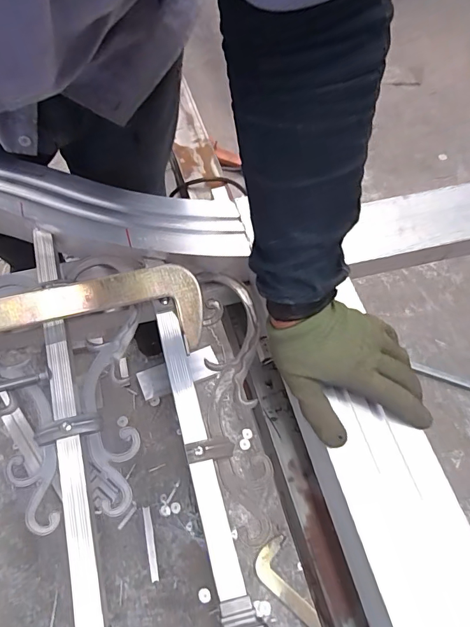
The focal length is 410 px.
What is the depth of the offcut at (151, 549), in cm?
93.1
